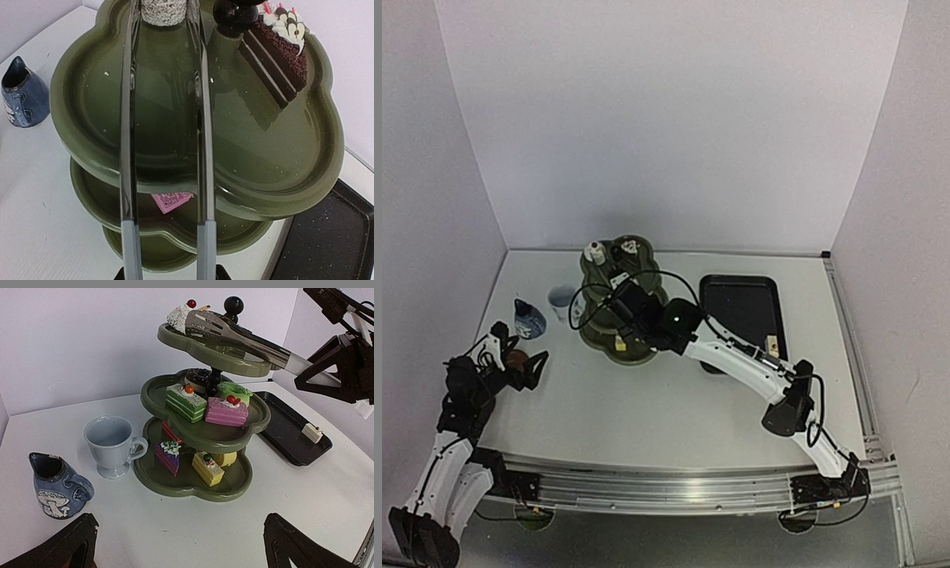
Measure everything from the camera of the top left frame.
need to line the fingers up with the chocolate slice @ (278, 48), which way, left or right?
Right.
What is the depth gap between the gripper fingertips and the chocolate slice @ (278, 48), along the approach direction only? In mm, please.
79 millimeters.
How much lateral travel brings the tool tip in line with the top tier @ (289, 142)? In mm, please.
71 millimeters right.
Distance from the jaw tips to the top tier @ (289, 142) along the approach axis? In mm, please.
61 millimeters.
